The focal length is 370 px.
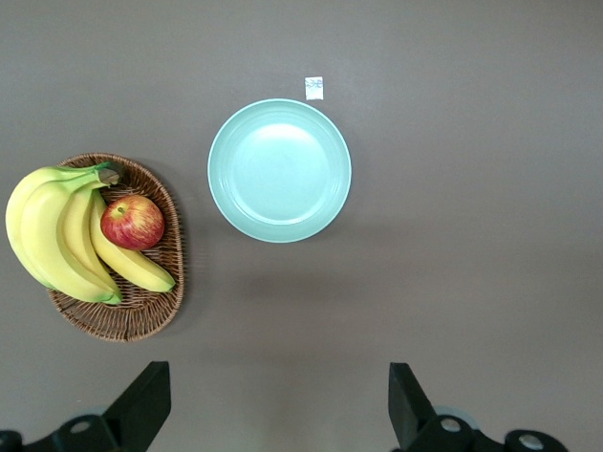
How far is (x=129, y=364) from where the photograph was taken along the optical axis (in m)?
0.603

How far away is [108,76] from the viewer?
0.512 metres

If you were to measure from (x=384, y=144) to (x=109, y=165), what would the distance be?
368mm

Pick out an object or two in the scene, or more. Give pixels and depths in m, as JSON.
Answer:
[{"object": "pale mint-green plate", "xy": [279, 169], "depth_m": 0.529}, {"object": "red-yellow apple", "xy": [134, 222], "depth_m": 0.475}, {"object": "wicker basket", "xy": [139, 317], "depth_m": 0.565}, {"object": "small white tag", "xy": [315, 88], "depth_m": 0.513}]

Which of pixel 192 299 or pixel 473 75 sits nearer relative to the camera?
pixel 473 75

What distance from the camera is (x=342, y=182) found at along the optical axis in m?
0.519

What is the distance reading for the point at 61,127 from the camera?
526mm

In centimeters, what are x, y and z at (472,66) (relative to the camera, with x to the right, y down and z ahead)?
(23.5, -21.9, 50.5)

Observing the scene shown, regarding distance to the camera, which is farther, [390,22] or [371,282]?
[371,282]

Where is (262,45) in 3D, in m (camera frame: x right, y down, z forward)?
(-0.053, -0.244, 0.503)

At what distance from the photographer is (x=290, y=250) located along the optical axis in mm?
560

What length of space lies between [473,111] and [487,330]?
34.0 cm

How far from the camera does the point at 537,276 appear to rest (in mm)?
567

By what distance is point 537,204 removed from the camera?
54.4 cm

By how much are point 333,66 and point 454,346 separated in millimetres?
467

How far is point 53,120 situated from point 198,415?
51.1 cm

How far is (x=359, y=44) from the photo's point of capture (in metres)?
0.501
